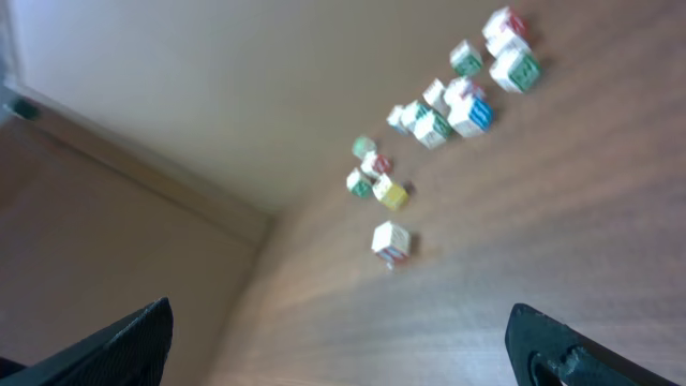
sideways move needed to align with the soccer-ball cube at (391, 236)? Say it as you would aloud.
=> Right: six centimetres.
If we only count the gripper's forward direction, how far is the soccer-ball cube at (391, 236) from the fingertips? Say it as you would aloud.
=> Twenty-six centimetres.
